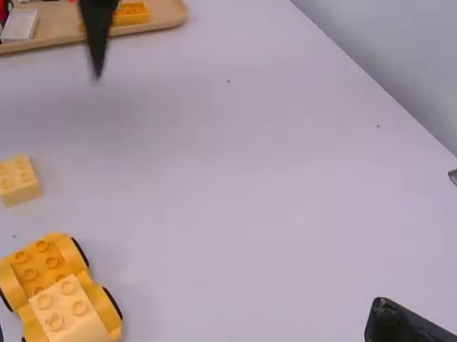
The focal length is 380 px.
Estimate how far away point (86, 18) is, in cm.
20.1
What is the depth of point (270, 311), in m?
0.281
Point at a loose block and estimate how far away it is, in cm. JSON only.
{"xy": [17, 180], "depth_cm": 31.2}
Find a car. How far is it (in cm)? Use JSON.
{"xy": [58, 305], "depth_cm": 23.3}
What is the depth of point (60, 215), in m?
0.317
